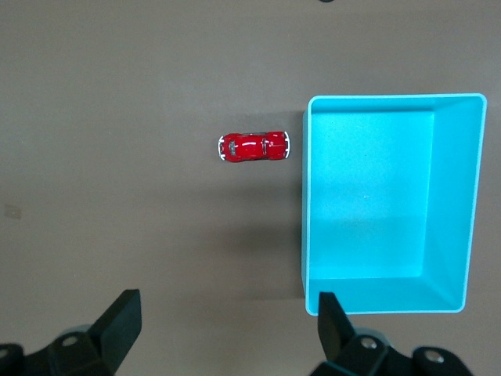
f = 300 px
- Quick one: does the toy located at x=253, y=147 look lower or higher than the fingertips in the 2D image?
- In the 2D image, the toy located at x=253, y=147 appears higher than the fingertips.
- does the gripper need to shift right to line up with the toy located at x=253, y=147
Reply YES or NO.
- YES
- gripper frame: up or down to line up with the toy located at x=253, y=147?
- In the gripper's frame, the vertical direction toward the toy located at x=253, y=147 is up.
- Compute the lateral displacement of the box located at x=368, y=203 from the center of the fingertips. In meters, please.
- 0.217 m to the right to line up with the box located at x=368, y=203.
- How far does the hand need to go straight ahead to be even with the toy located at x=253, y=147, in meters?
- Roughly 0.325 m.
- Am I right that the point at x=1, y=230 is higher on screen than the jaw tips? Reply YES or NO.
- YES.
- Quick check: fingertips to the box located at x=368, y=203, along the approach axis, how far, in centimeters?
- 36.4 cm more.
